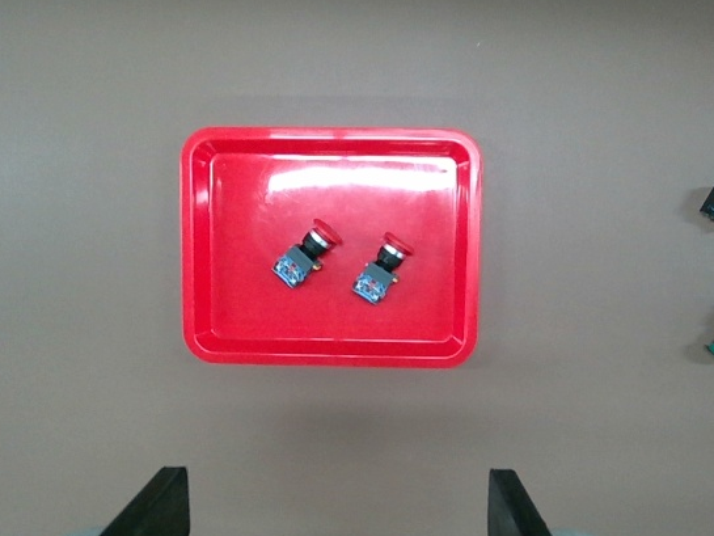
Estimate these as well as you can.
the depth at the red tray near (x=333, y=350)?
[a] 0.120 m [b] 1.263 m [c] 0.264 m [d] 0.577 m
[d]
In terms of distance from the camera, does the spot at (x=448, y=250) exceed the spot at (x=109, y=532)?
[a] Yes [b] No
[a]
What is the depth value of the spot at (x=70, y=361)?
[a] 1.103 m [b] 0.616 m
[b]
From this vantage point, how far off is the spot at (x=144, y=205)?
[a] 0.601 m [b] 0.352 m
[a]
